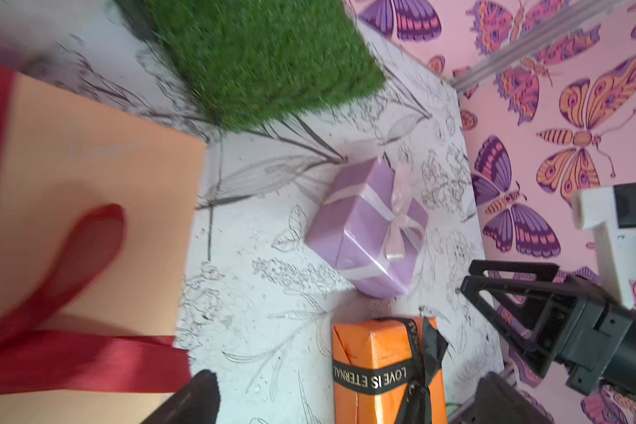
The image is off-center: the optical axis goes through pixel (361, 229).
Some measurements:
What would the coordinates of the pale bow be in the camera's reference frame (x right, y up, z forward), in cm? [6.2, 0.4, 37.1]
